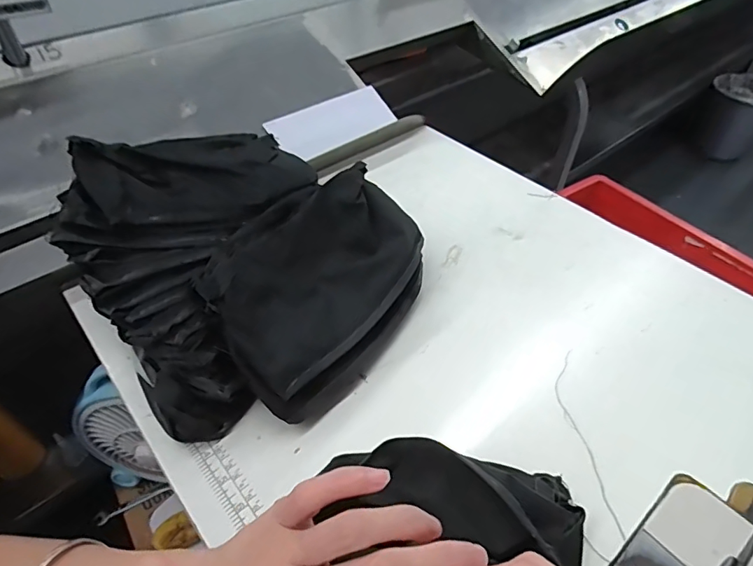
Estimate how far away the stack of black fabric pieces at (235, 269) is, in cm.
45.7
